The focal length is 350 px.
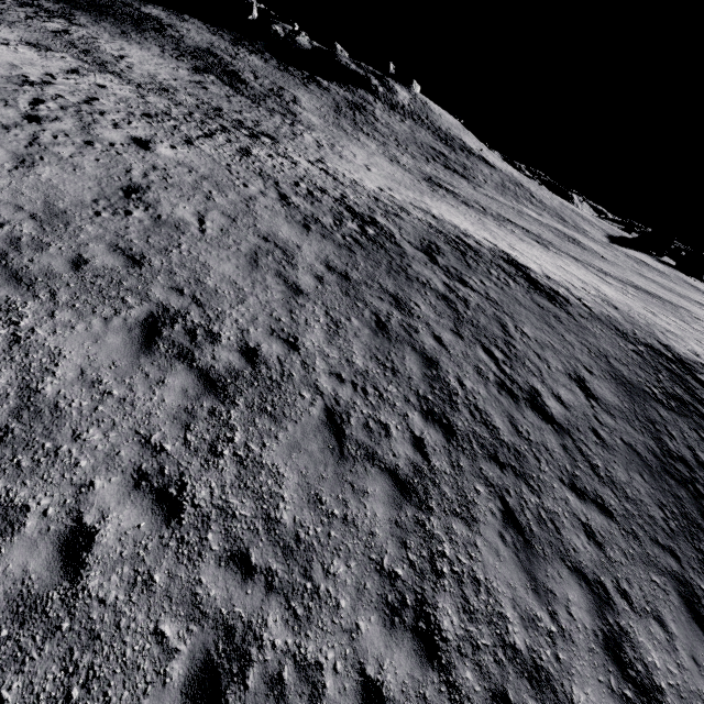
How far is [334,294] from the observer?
412 inches

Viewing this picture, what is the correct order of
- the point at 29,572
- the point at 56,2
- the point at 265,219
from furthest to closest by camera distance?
the point at 56,2
the point at 265,219
the point at 29,572

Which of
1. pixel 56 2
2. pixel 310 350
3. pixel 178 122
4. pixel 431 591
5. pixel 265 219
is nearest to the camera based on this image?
pixel 431 591

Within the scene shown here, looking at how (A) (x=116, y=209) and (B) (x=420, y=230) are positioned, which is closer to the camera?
(A) (x=116, y=209)

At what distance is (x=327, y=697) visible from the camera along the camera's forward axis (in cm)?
425

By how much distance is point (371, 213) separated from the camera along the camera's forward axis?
17.7 meters

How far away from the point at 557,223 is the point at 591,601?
59.9 meters

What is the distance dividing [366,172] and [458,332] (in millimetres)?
22463

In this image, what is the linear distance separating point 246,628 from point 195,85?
40742 mm

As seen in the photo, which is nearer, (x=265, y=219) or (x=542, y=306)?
(x=265, y=219)

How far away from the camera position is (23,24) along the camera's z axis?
25375mm

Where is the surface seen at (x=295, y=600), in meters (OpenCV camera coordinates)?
(-0.77, 3.37, 4.79)

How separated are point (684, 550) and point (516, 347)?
6589 mm

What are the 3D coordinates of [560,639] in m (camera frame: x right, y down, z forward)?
(3.43, 4.74, 5.80)

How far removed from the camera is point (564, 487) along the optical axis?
8.25m

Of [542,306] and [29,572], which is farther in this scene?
[542,306]

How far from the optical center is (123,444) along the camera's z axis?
17.3 ft

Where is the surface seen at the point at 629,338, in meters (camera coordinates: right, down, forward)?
(13.32, -0.66, 16.88)

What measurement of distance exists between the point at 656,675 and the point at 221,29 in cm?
8370

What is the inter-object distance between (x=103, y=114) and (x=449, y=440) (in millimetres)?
18257

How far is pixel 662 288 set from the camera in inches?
1556

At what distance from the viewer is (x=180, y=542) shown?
15.5 feet

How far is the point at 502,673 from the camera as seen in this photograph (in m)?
5.13
